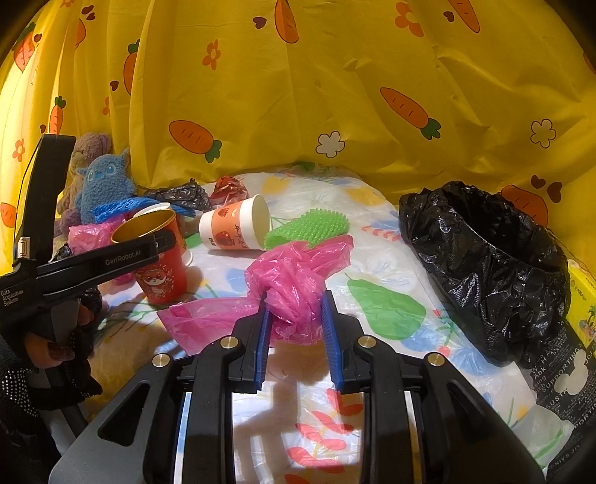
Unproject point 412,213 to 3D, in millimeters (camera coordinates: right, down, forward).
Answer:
(164, -43, 293)

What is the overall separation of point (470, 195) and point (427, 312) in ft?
0.81

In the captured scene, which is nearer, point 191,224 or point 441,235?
point 441,235

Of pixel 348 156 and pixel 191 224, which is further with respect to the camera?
pixel 348 156

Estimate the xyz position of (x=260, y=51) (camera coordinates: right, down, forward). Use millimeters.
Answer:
(-72, -385, 337)

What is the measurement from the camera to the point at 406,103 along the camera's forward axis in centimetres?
40.2

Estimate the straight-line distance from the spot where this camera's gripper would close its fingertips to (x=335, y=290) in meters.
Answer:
0.10

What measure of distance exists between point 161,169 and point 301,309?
1.825ft

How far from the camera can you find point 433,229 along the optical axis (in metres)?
0.23

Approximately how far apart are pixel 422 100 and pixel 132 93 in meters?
0.65

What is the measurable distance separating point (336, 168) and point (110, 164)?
60.0 centimetres

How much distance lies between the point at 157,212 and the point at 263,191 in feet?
0.90

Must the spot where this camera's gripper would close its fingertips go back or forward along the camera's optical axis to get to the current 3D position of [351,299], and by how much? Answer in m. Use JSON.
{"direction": "forward", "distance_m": 0.076}

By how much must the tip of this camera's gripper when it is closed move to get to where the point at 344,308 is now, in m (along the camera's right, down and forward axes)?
(0.042, 0.022, 0.068)

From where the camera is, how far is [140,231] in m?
0.21

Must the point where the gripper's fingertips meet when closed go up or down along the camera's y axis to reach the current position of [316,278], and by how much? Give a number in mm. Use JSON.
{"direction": "up", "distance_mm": 18}

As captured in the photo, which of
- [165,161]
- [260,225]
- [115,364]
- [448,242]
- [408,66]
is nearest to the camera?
[115,364]

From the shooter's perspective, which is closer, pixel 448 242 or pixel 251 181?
pixel 448 242

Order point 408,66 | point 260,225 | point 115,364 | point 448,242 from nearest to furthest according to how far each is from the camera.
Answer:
point 115,364
point 448,242
point 260,225
point 408,66

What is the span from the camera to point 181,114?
47.7 centimetres

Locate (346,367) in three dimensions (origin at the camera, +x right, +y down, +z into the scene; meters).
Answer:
(0.017, 0.042, 0.069)

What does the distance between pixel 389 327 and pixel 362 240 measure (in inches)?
5.75

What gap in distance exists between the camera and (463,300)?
175 mm

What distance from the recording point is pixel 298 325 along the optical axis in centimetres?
10.5

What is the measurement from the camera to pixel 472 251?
0.606 ft

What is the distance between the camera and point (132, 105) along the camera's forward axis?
0.37 metres

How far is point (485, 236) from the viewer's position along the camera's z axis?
30.3cm
